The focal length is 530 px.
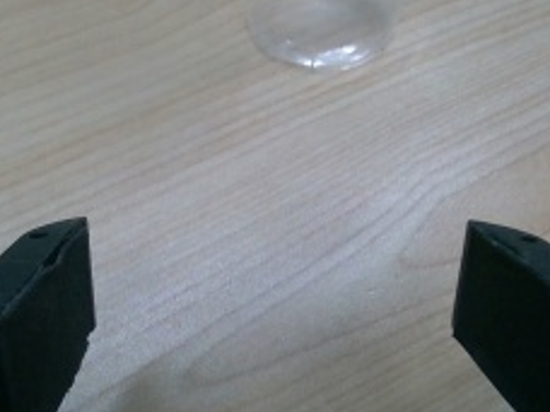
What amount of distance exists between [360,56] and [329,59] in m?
0.010

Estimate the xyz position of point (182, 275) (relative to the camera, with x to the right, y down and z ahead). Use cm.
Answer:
(-2.3, 1.7, 12.7)

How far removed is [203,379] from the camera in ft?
0.372

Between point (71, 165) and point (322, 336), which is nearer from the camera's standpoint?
point (322, 336)

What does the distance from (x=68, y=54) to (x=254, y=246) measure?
96 millimetres

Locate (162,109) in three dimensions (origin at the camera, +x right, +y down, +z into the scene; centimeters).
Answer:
(-3.4, -2.9, 15.8)

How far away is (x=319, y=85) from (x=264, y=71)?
0.018 meters

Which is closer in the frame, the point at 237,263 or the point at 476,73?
the point at 237,263

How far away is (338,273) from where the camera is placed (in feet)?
0.427

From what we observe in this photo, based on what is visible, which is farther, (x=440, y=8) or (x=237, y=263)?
(x=440, y=8)

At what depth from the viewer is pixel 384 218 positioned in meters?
0.140

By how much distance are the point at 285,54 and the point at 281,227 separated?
6.4cm

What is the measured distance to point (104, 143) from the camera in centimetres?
15.0

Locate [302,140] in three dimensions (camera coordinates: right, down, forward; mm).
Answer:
(8, -19, 154)

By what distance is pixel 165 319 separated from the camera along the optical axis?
12.1cm

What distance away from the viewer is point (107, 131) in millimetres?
152

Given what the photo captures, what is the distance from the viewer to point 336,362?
0.385 feet

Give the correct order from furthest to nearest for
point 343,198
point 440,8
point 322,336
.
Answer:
point 440,8 > point 343,198 > point 322,336

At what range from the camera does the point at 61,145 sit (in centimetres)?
14.8

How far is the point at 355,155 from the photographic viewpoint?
0.151 meters

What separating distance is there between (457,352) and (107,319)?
0.263 feet

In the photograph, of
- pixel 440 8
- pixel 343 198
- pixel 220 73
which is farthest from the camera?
pixel 440 8

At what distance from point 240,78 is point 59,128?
0.058m
